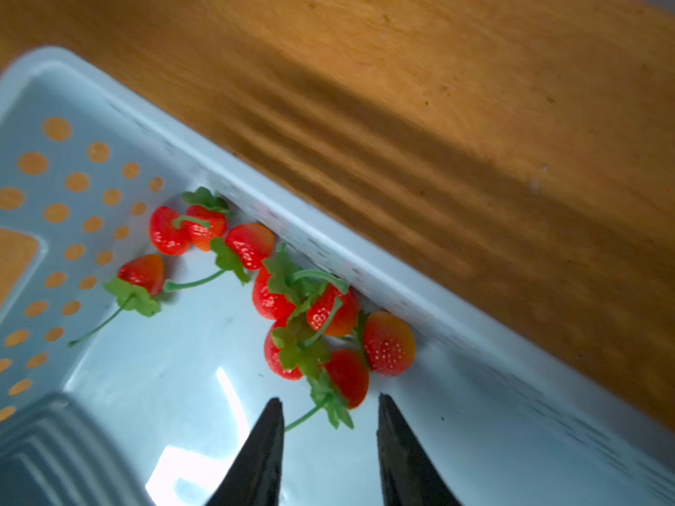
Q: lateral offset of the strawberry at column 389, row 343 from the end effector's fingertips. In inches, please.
Right 1.2 inches.
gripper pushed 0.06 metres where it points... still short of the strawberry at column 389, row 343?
No.
